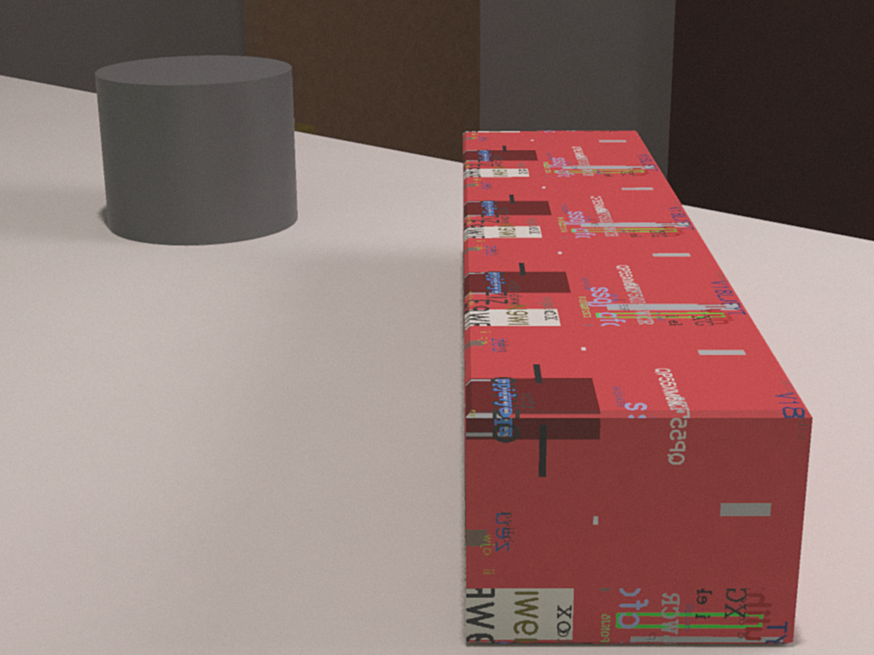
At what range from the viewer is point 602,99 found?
3.135m

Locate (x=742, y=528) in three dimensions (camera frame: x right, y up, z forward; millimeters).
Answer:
(42, -28, 192)

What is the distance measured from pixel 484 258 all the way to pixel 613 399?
71 mm

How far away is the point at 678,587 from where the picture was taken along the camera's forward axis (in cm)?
19.5

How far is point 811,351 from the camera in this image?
12.29 inches

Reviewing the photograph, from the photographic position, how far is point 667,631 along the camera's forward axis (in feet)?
0.647

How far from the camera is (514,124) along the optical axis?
3175 millimetres

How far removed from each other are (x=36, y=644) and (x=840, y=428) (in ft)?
0.512

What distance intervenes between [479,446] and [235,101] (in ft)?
0.740

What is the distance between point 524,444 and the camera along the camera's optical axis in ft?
0.617

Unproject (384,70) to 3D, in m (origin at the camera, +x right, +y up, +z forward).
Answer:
(-0.094, 0.460, 2.485)

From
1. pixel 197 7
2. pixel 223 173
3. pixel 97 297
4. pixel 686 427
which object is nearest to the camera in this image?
pixel 686 427

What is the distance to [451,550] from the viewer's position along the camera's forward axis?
0.740 ft

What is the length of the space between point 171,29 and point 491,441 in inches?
123.69

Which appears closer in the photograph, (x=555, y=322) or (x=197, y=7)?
(x=555, y=322)

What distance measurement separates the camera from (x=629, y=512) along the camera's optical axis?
19.1 centimetres

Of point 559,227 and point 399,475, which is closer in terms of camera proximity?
point 399,475
